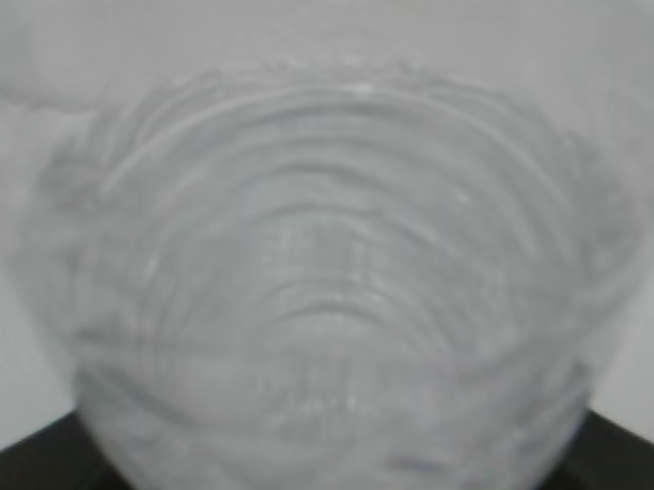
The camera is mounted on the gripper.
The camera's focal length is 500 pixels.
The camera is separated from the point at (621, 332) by 29.1 cm.
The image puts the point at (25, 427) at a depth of 24.4 cm.
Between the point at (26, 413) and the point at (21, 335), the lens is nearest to the point at (26, 413).
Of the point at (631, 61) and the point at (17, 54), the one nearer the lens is the point at (631, 61).
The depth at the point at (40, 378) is 26.7 cm.
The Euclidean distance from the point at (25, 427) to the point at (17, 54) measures 33.8 cm.
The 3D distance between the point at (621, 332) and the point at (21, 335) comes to 34.5 cm.
